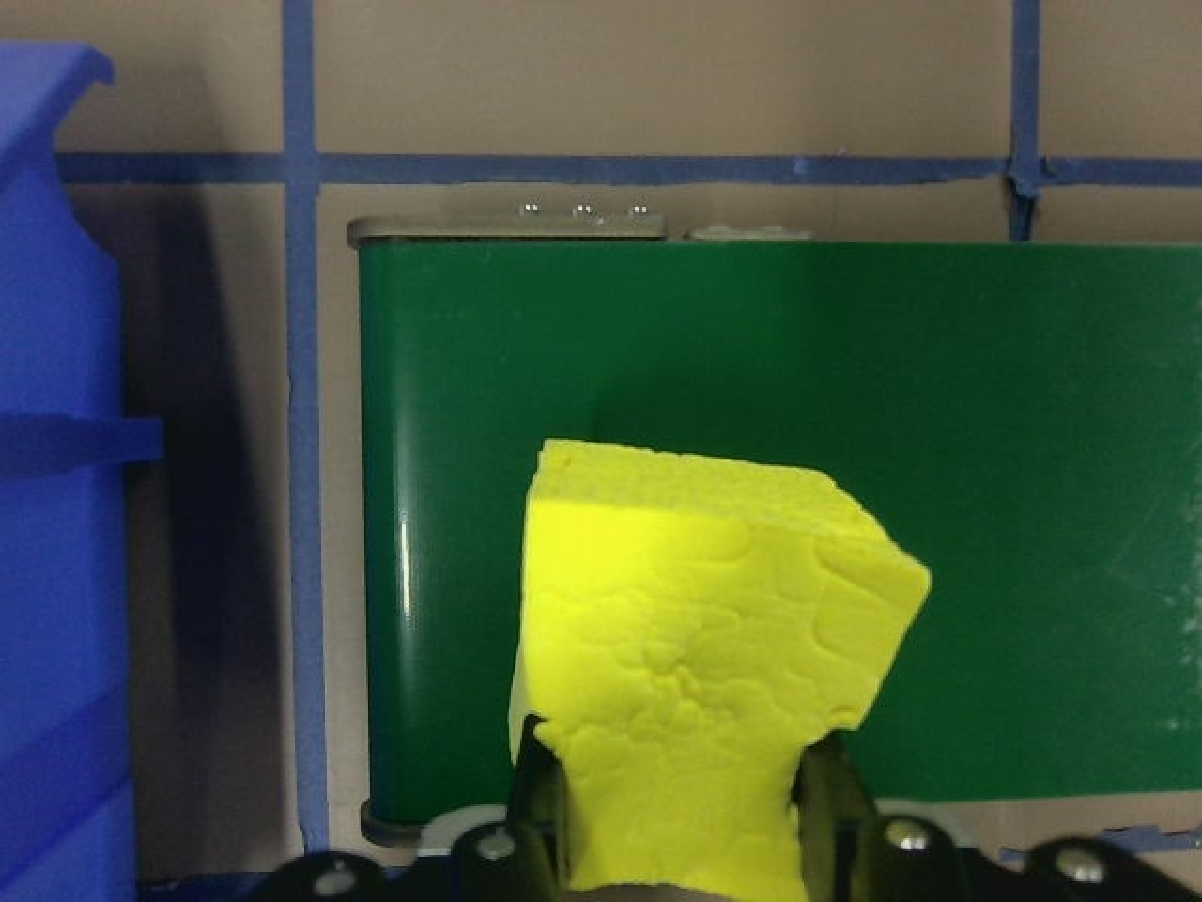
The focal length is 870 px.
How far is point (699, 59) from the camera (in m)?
0.287
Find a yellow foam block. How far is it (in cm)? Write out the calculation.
Position in the image: (720, 609)
Endpoints: (518, 658), (873, 699)
Size in pixels = √((873 − 518)² + (699 − 658)²) = 357 px
True size ≈ 5.6 cm
Depth = focal length × true size ÷ size in pixels = 870 × 5.6 ÷ 357 = 13.6 cm
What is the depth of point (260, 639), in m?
0.288
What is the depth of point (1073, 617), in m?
0.232
